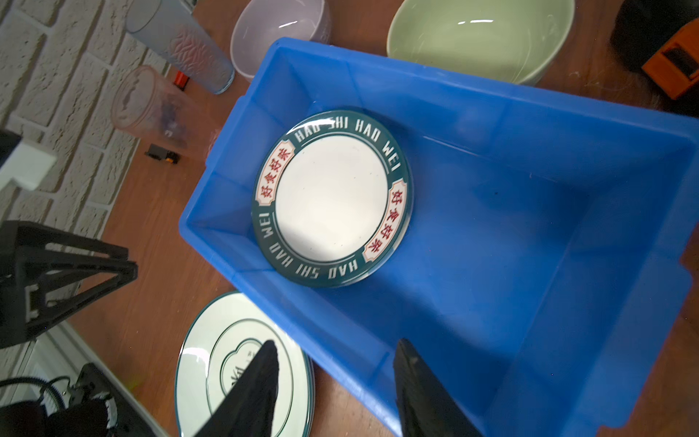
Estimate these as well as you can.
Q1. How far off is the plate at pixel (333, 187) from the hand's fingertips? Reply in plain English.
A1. The gap between the jaw tips and the plate at pixel (333, 187) is about 22.1 centimeters.

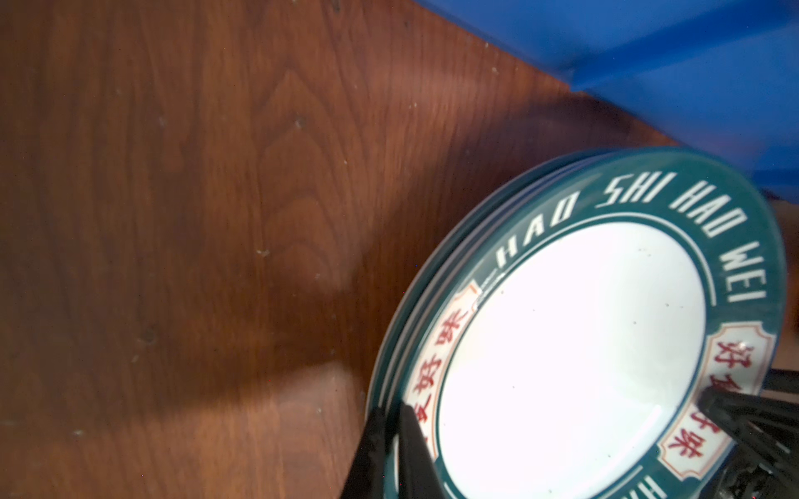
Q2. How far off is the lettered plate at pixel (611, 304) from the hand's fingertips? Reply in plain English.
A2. The gap between the jaw tips and the lettered plate at pixel (611, 304) is about 11.3 centimeters.

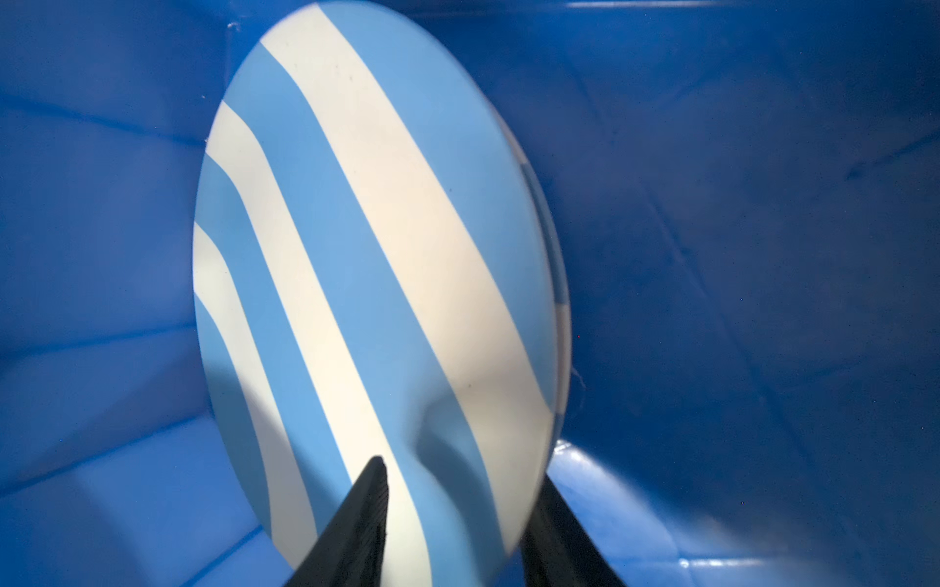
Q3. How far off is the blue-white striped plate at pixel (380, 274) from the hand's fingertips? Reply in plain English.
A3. The gap between the jaw tips and the blue-white striped plate is about 5.9 centimeters.

